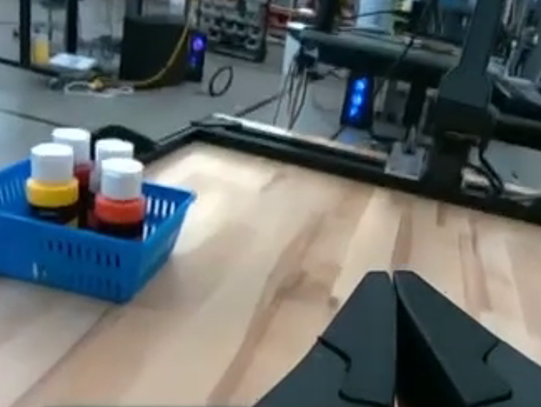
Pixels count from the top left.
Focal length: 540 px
camera-to-point [212, 152] distance - 77.1cm
camera-to-point [227, 357] distance - 37.2cm
camera-to-point [117, 190] distance - 38.8cm
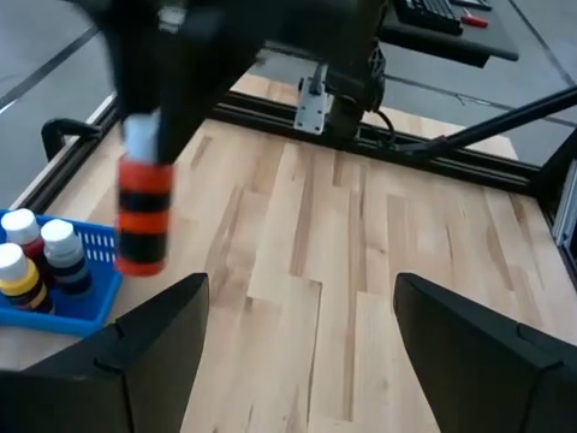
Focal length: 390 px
camera-to-point [166, 270] distance - 45.4cm
camera-to-point [297, 154] distance - 64.7cm
camera-to-point [525, 136] distance - 237.8cm
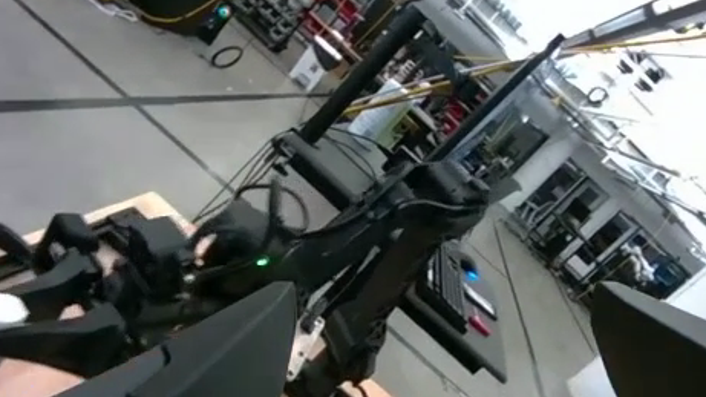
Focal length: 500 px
camera-to-point [117, 74] distance - 318.0cm
camera-to-point [186, 32] distance - 456.1cm
camera-to-point [270, 111] distance - 462.6cm
